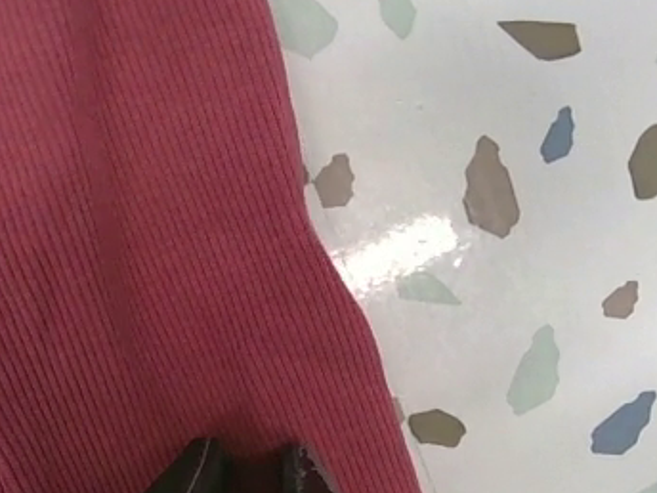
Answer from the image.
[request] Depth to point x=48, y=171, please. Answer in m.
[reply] roughly 0.128 m
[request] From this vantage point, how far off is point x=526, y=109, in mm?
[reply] roughly 159 mm
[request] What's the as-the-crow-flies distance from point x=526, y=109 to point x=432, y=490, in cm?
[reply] roughly 8.4 cm
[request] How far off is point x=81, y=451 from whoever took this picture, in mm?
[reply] roughly 134 mm
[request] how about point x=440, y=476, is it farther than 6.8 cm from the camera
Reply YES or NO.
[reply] YES
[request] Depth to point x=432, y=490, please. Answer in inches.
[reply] roughly 6.4 in
